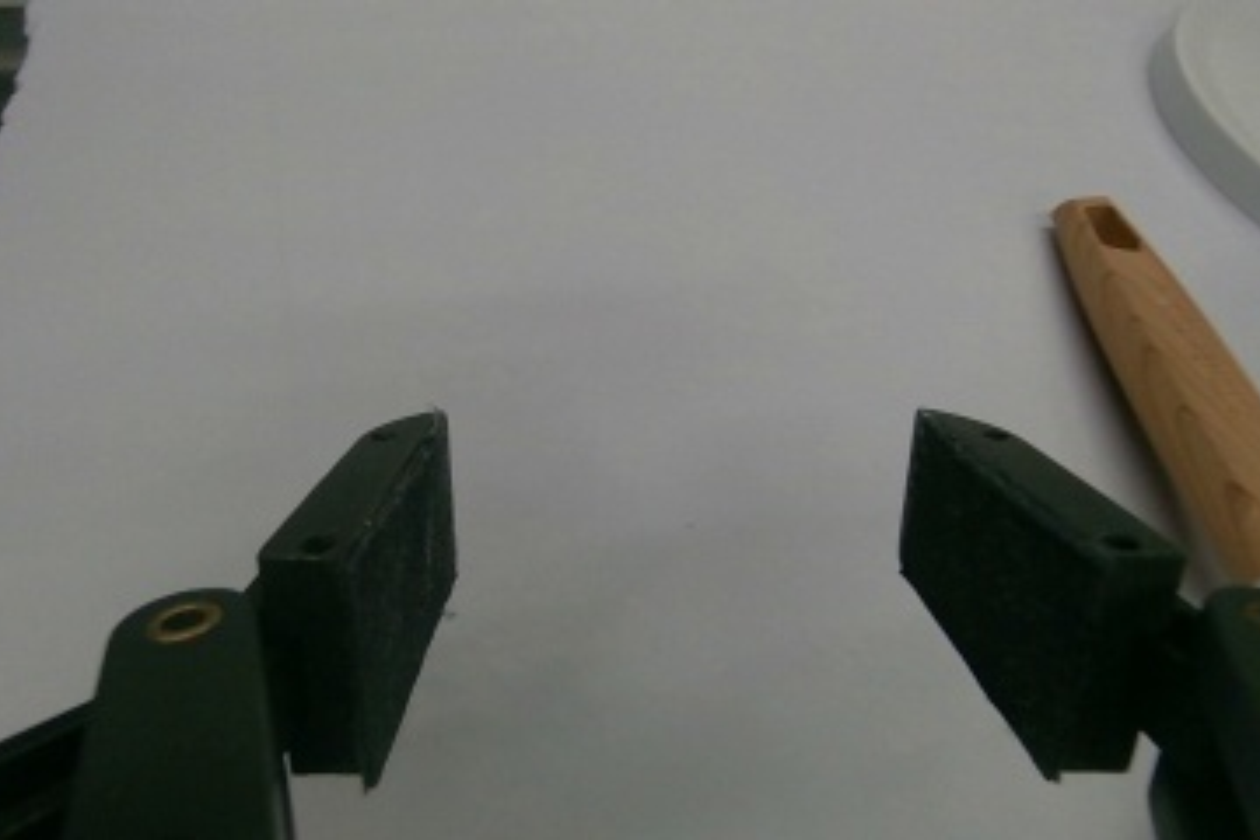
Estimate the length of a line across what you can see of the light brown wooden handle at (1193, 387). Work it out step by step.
Actual size ≈ 2.2 cm
Opposite edges: (1143, 419), (1232, 364)
Apparent size = √((1232 - 1143)² + (419 - 364)²) = 105 px
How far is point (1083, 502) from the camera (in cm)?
7.6
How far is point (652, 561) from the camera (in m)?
0.145
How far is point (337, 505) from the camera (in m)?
0.075
